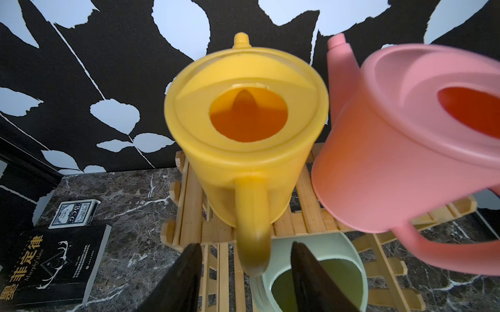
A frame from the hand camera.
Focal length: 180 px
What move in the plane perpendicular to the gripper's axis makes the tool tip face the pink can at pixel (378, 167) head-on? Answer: Right: 8.4 cm, up: 3.0 cm.
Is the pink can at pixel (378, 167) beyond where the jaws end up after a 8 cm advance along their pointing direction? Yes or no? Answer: No.
